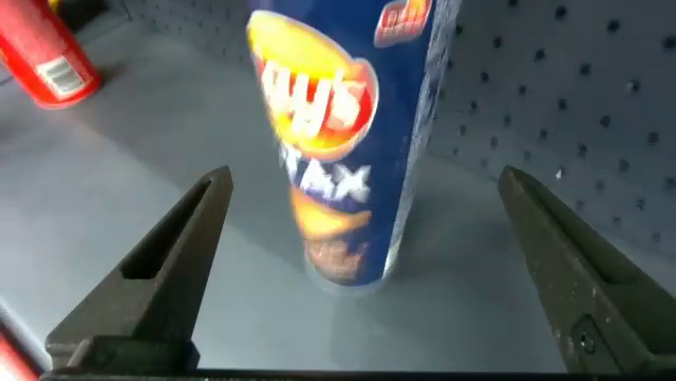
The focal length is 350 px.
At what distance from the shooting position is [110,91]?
0.376 meters

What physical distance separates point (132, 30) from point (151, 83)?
123 mm

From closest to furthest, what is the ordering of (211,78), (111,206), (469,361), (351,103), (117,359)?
(117,359), (351,103), (469,361), (111,206), (211,78)

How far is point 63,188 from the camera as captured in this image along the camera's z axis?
30.0 cm

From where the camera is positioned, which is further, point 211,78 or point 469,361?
point 211,78

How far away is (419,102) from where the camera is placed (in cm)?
11.8

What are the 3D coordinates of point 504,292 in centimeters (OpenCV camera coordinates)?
(11.5, 7.0, 24.5)

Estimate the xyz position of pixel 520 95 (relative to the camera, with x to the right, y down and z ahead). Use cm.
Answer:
(12.4, -6.6, 24.1)

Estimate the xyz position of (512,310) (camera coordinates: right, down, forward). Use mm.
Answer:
(117, 80, 238)

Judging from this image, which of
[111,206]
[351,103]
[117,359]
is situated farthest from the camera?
[111,206]

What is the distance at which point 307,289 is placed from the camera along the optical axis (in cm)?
24.7

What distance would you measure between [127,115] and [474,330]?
37.0cm

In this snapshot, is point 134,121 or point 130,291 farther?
point 134,121

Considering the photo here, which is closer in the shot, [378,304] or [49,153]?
[378,304]

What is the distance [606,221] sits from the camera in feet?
0.853

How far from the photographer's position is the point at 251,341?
22.6 centimetres

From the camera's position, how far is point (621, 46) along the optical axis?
193 millimetres

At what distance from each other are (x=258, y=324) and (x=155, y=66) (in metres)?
0.332

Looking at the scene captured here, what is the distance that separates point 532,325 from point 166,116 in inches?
14.45

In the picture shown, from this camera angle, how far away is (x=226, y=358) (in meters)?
0.220

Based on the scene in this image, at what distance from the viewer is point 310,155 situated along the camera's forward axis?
132 mm

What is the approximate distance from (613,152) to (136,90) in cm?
43.5

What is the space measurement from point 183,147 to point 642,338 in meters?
0.342
